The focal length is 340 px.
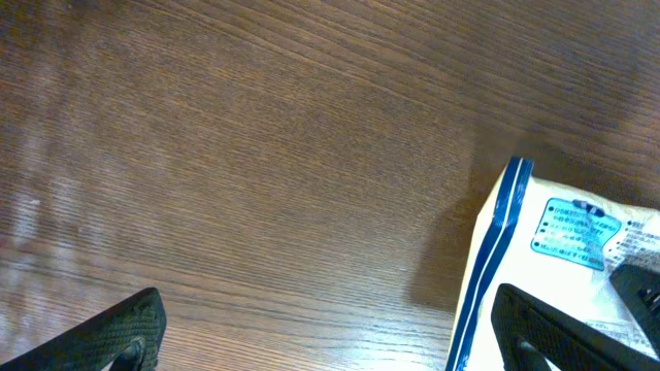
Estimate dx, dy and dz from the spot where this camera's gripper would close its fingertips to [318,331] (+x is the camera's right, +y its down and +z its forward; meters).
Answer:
(-0.007, 0.061, 0.122)

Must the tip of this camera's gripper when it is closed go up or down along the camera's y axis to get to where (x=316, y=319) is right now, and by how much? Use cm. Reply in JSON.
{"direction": "down", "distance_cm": 5.3}

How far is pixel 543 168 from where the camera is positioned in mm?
215

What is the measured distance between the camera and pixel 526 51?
0.663ft

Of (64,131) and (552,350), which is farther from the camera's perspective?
(64,131)

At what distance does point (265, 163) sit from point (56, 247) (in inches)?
5.16

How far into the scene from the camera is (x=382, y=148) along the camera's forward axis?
0.203 meters

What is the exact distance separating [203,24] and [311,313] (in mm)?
183

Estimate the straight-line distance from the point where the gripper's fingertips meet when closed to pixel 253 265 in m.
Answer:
0.121

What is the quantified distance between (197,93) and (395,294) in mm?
172

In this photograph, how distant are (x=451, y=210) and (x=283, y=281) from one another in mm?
115

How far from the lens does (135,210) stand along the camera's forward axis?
0.636 ft

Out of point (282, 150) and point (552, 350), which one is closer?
point (552, 350)

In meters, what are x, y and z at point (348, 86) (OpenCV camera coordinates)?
(0.010, -0.058, 0.195)

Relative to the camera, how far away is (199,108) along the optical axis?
189 millimetres

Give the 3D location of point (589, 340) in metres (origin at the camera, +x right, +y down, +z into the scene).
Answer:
(0.049, 0.029, 0.063)

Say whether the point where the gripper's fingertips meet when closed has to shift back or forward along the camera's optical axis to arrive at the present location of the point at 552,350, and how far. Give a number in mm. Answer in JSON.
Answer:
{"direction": "back", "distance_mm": 24}

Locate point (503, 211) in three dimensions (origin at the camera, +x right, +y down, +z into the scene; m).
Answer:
(0.098, 0.015, 0.189)

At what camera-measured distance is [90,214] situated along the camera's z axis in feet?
0.629

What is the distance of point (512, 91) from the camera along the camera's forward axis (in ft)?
0.673

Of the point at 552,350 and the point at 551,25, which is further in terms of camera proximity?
the point at 551,25

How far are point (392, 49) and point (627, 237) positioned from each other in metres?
0.177

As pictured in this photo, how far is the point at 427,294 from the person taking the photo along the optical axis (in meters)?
0.221

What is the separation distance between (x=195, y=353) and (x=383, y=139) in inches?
7.05

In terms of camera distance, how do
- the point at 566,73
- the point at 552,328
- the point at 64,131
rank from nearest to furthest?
the point at 552,328, the point at 64,131, the point at 566,73

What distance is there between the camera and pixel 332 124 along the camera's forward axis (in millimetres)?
198

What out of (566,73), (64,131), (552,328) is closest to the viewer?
(552,328)
